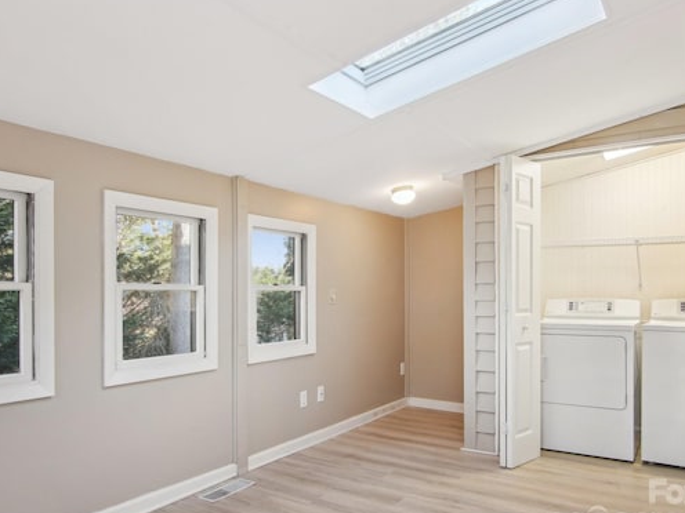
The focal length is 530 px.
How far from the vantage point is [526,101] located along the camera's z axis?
9.76 ft

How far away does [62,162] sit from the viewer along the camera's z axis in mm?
2646

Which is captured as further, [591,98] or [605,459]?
[605,459]

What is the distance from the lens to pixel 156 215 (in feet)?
10.4

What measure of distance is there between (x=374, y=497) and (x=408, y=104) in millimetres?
2291

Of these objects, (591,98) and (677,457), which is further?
(677,457)

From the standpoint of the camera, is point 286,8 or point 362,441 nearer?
point 286,8

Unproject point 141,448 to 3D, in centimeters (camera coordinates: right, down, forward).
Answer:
(-112, 108, 296)

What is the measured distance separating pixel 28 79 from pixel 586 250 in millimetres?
4442

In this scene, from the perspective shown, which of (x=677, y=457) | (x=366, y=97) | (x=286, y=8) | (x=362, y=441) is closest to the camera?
(x=286, y=8)

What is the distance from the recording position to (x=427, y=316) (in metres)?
5.60

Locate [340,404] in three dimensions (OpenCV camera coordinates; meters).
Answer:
(-0.02, 1.31, 4.65)

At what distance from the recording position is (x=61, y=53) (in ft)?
6.63

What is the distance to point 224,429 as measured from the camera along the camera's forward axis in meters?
3.47

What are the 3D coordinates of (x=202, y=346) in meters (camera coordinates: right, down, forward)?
(-0.90, 0.58, 3.40)

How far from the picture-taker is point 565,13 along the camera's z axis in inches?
92.2

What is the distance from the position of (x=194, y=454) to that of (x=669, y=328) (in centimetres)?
330

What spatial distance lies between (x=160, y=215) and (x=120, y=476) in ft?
4.84

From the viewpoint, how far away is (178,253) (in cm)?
333

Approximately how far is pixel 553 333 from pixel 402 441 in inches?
58.6

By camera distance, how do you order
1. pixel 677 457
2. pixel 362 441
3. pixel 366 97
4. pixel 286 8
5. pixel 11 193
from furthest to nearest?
pixel 362 441, pixel 677 457, pixel 366 97, pixel 11 193, pixel 286 8

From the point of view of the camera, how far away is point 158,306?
3.20 metres

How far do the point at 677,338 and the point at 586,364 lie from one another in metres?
0.63
